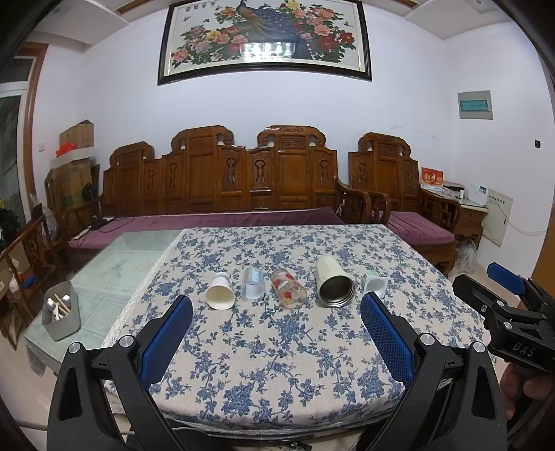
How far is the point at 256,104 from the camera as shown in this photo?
1415 millimetres

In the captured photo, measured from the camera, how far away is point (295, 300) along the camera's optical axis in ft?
1.670

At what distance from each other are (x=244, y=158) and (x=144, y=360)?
1.608 metres

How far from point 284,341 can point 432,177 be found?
1.980 m

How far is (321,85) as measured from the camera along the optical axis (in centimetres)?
136.5

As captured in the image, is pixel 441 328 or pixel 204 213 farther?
pixel 204 213

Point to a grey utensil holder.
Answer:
(61, 315)

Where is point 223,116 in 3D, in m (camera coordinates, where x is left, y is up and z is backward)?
(0.418, 0.932, -1.437)

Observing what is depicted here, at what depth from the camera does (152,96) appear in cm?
130.9

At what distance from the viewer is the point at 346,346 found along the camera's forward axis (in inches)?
14.69

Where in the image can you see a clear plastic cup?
(252, 287)

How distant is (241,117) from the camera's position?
144.8cm

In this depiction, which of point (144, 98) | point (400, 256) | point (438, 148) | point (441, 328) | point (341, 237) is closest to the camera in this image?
point (441, 328)

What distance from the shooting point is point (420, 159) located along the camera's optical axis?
1544mm

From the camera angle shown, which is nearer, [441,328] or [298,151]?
[441,328]

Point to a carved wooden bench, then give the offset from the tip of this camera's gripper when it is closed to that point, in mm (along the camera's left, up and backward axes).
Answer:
(222, 180), offset (414, 451, -1414)

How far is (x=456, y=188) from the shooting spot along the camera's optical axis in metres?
1.481

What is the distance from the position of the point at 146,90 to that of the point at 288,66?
1232mm

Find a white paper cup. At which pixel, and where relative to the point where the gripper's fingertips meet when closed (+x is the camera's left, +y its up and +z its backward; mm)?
[219, 297], offset (134, -108, -340)

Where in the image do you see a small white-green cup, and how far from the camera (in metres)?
[375, 285], 0.500 metres

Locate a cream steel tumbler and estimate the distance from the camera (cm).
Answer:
(334,286), 50.5 cm

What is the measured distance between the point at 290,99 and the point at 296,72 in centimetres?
25.3

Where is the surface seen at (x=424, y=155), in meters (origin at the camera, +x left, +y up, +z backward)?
(-1.373, 0.750, -1.532)
